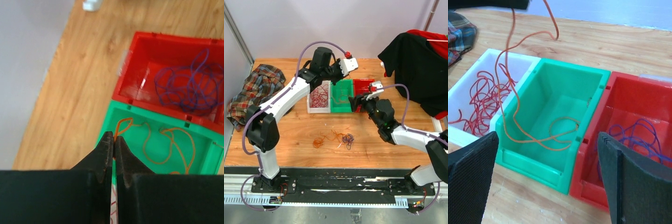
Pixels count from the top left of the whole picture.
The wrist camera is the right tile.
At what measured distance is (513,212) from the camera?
28.4 cm

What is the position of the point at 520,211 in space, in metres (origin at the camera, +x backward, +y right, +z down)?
(-0.284, -0.056, 0.139)

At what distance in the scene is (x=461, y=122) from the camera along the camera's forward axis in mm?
357

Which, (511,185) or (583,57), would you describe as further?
(583,57)

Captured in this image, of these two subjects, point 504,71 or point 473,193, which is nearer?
point 473,193

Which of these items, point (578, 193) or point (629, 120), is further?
point (629, 120)

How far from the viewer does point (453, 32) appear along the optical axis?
52.1cm

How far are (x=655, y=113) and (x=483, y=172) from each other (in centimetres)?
28.4

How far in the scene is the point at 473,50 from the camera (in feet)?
1.749

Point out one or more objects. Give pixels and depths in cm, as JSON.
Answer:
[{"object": "white bin", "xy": [459, 100], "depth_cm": 34.8}, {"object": "green bin", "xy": [537, 164], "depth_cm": 27.2}, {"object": "table", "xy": [651, 50], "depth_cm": 42.9}]

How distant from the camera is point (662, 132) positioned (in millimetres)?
317

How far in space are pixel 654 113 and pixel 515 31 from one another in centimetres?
42.5

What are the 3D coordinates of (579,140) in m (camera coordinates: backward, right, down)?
(-0.246, 0.024, 0.034)

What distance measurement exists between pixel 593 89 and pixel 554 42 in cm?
21.9

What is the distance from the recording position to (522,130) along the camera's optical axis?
328 mm

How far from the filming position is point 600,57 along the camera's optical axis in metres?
0.441

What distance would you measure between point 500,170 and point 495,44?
1.162ft

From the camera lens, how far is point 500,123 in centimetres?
27.9
